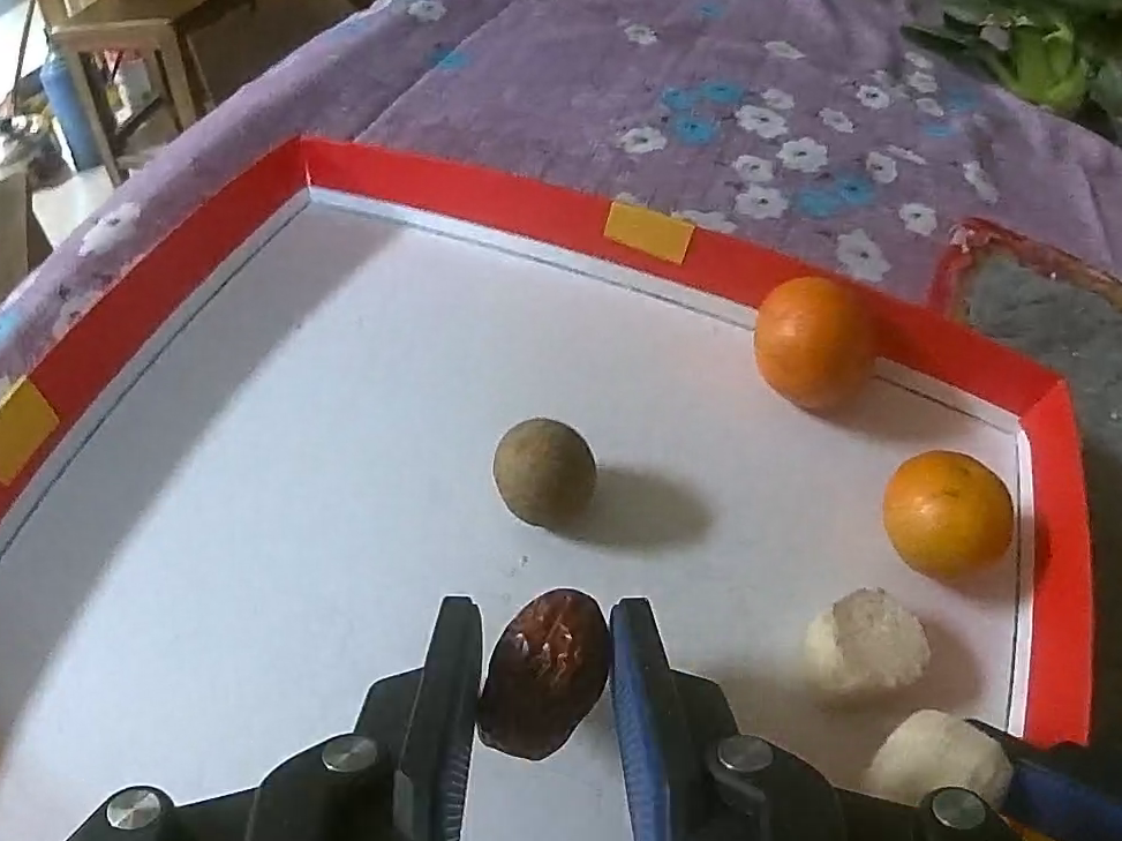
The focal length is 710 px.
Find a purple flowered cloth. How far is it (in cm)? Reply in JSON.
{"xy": [724, 47], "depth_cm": 32.0}
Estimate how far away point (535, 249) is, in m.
0.215
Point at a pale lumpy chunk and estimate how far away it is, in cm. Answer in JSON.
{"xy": [865, 659], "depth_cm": 13.0}
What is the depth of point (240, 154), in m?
0.242
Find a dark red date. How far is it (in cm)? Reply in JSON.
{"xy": [546, 673], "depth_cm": 11.2}
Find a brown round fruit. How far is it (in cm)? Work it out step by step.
Position in the image: (546, 471)
Edge pixels: (520, 422), (570, 522)
Size in the image = sqrt((570 - 520)^2 + (522 - 422)^2) = 112 px
True size: about 2.4 cm
Distance = focal length * true size / size in the image = 710 * 2.4 / 112 = 15.2 cm
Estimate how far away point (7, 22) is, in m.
2.077
